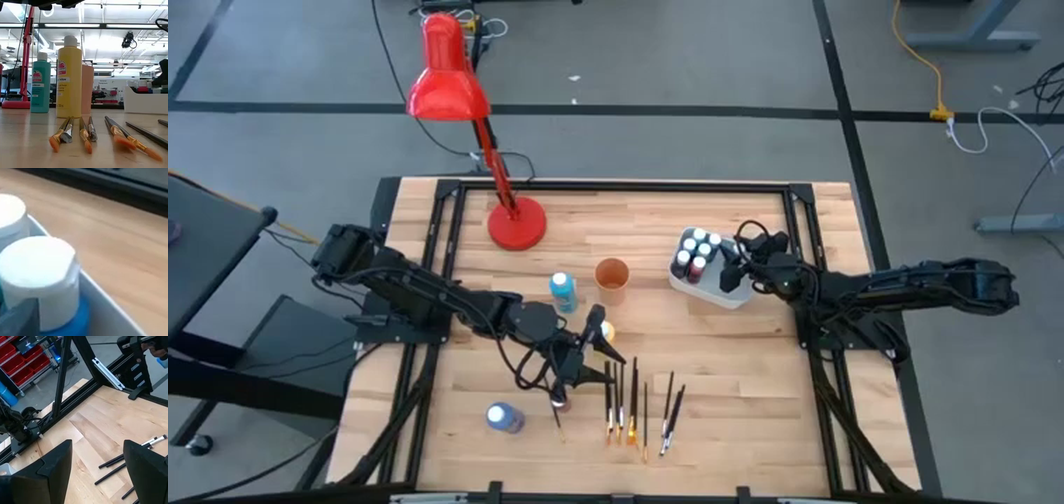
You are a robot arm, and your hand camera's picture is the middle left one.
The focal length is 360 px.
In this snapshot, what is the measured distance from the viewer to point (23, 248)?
0.125 metres

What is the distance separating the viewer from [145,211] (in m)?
0.326

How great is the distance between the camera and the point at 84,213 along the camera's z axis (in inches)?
12.91

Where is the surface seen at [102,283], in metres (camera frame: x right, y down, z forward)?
(0.013, 0.023, 0.256)

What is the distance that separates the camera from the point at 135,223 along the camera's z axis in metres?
0.313

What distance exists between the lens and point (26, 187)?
0.371 meters

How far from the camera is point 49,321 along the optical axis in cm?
11.9

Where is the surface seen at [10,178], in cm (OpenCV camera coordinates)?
(-7.9, -7.8, 38.8)

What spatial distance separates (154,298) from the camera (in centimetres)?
24.3

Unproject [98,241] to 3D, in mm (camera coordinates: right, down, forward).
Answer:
(12, -9, 296)

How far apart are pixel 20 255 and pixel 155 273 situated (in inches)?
6.23

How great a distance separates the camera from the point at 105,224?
12.35 inches

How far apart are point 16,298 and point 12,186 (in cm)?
27.9

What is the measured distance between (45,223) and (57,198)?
4.4 centimetres

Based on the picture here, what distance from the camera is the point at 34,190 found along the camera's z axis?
1.202 feet

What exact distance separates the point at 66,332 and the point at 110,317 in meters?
0.021
